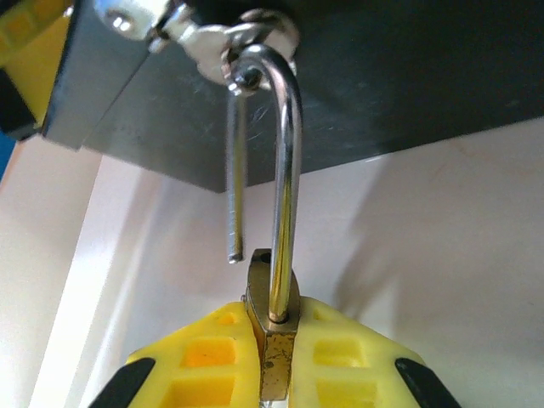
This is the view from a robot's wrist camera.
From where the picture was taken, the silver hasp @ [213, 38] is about 0.057 metres away.
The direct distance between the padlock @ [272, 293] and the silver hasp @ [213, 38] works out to 0.051 metres.
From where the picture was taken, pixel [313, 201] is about 0.122 metres away.
